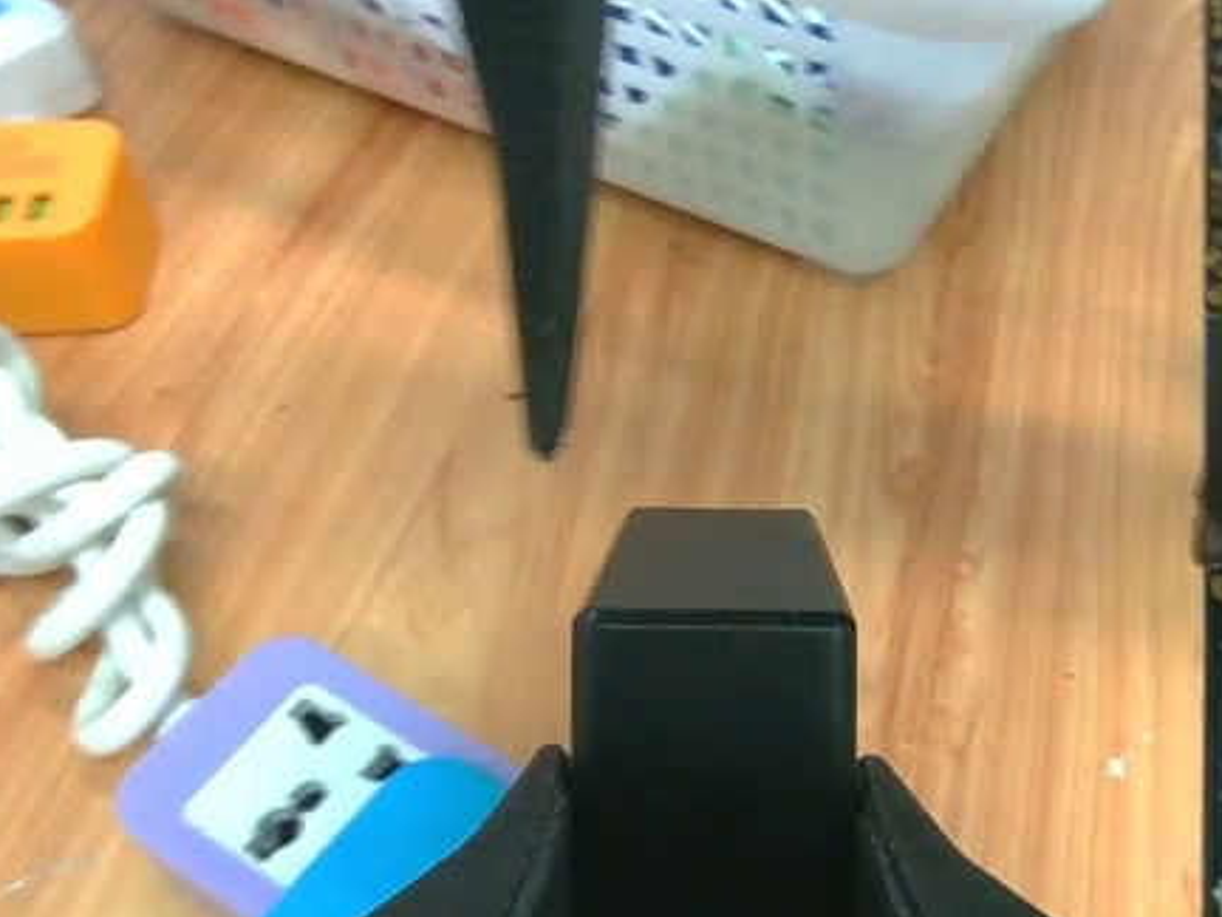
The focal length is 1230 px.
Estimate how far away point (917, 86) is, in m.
0.270
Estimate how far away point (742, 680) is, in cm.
12.6
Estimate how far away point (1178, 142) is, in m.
0.391
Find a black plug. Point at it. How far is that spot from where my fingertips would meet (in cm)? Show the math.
Where the fingertips would meet: pixel (728, 774), depth ≈ 14.9 cm
Black plug: pixel (717, 791), depth ≈ 12.8 cm
Ahead = object depth - fingertip depth = 12.8 - 14.9 = -2.1 cm
Right of the fingertips ≈ -0.1 cm
Down from the fingertips ≈ -0.1 cm
Total distance = sqrt(ahead^2 + right^2 + down^2) = sqrt((-2.1)^2 + (-0.1)^2 + (-0.1)^2) = 2.1 cm
